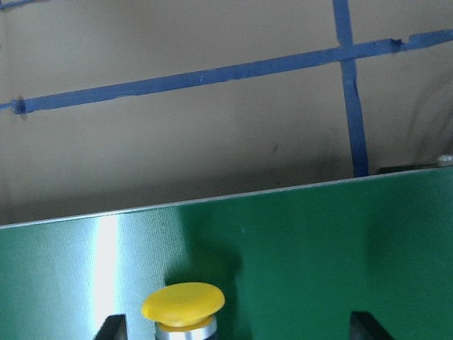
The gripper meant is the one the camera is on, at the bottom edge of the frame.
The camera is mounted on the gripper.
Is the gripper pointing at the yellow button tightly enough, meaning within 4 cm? yes
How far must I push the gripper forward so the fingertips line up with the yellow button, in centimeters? 0.8
